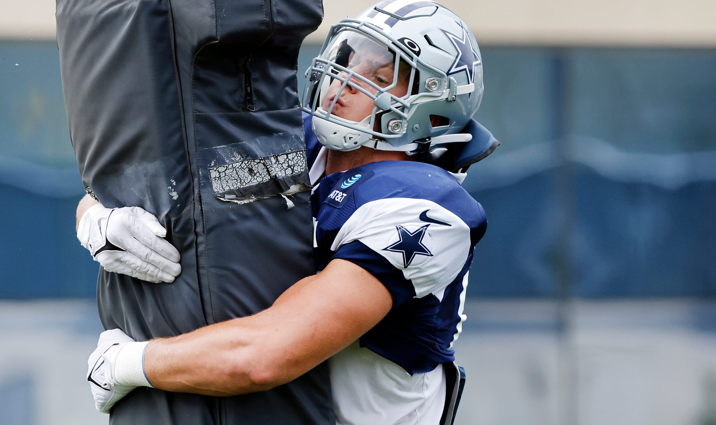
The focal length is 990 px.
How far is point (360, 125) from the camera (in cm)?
201.5
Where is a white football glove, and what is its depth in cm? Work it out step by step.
Location: (129, 242)
Endpoints: (81, 217), (180, 271)
Apparent span = √((180 − 81)² + (271 − 217)²) = 113 px
Real span ≈ 19.9 cm
Distance = focal length × real span ÷ apparent span = 990 × 19.9 ÷ 113 = 174.3 cm
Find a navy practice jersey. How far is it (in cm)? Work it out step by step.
Location: (402, 249)
Endpoints: (308, 129), (445, 361)
Apparent span = √((445 − 308)² + (361 − 129)²) = 269 px
Real span ≈ 50.4 cm
Distance = focal length × real span ÷ apparent span = 990 × 50.4 ÷ 269 = 185.5 cm
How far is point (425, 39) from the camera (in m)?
2.028
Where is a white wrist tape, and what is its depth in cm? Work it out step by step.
Location: (131, 365)
Endpoints: (130, 385), (132, 342)
Apparent span = √((132 − 130)² + (385 − 342)²) = 43 px
Real span ≈ 7.7 cm
Distance = focal length × real span ÷ apparent span = 990 × 7.7 ÷ 43 = 177.3 cm
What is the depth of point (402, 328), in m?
1.886
